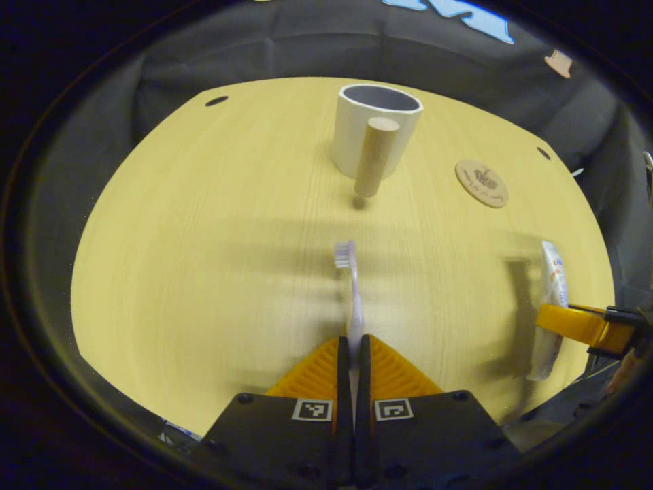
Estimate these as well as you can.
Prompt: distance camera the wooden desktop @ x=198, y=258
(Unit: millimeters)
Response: 187 mm

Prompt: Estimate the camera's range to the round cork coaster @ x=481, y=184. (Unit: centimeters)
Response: 23.5 cm

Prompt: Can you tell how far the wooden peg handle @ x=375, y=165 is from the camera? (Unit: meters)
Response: 0.149 m

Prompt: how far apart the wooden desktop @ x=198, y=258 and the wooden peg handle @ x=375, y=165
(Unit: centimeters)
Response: 18.5 cm

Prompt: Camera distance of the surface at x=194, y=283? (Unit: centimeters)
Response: 17.6 cm

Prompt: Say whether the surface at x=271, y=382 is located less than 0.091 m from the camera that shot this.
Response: No

